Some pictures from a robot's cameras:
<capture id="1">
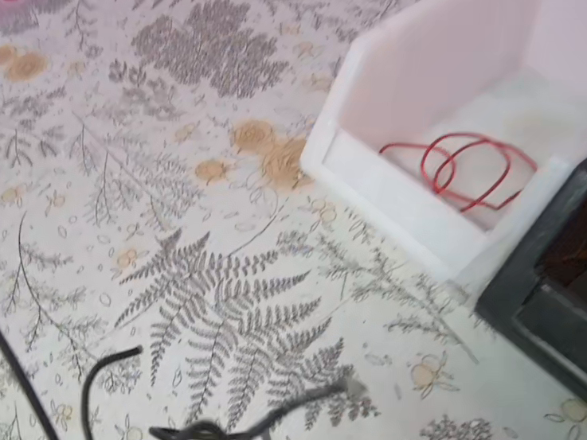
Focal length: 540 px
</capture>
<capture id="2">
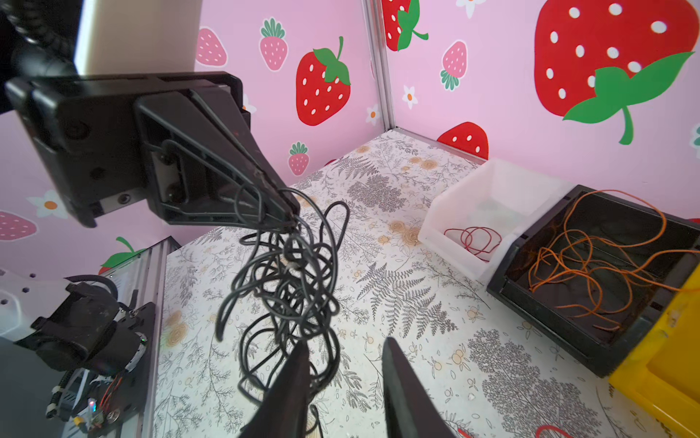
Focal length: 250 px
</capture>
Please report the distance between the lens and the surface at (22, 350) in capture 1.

Roughly 27.7 centimeters

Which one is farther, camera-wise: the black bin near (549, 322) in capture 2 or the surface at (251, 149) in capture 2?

The black bin near (549, 322) in capture 2

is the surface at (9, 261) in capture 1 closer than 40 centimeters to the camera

Yes

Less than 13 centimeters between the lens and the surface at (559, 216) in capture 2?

No

